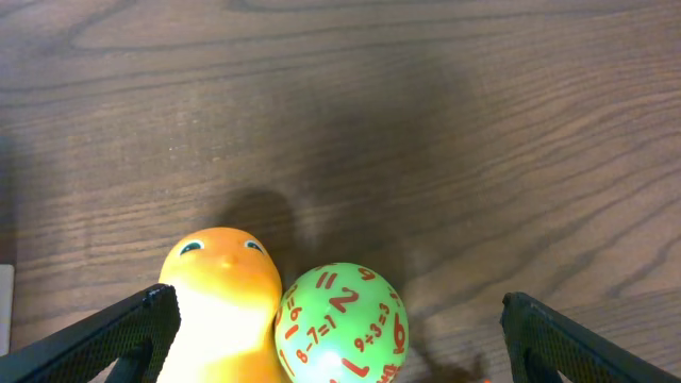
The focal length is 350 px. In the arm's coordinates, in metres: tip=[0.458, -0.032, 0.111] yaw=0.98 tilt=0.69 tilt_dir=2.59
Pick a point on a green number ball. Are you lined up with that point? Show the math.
Green number ball: at (341, 325)
Spot straight below the gripper: (341, 304)
Error right in the image: about 0.000 m
Error up in the image: about -0.009 m
Image right, in the arm's axes = (cos(yaw), sin(yaw)) = (cos(0.98), sin(0.98)) = (0.557, 0.830)
Image up, in the arm's axes = (-sin(yaw), cos(yaw)) = (-0.830, 0.557)
Move = error right * image right + error up * image up = 0.000 * (0.557, 0.830) + (-0.009) * (-0.830, 0.557) = (0.007, -0.005) m
Goal = tip + move = (0.458, -0.032) + (0.007, -0.005) = (0.465, -0.037) m
Distance to move = sqrt(0.007^2 + (-0.005)^2) = 0.009 m
Lined up (within 0.02 m)? 0.009 < 0.02, so yes
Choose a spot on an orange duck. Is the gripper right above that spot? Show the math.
Orange duck: at (221, 303)
Spot straight below the gripper: (341, 304)
Error right in the image: about -0.053 m
Error up in the image: about 0.000 m
Image right, in the arm's axes = (cos(yaw), sin(yaw)) = (cos(0.98), sin(0.98)) = (0.557, 0.830)
Image up, in the arm's axes = (-sin(yaw), cos(yaw)) = (-0.830, 0.557)
Move = error right * image right + error up * image up = -0.053 * (0.557, 0.830) + 0.000 * (-0.830, 0.557) = (-0.030, -0.044) m
Goal = tip + move = (0.458, -0.032) + (-0.030, -0.044) = (0.428, -0.076) m
Distance to move = sqrt((-0.030)^2 + (-0.044)^2) = 0.053 m
Lined up (within 0.02 m)? 0.053 >= 0.02, so no
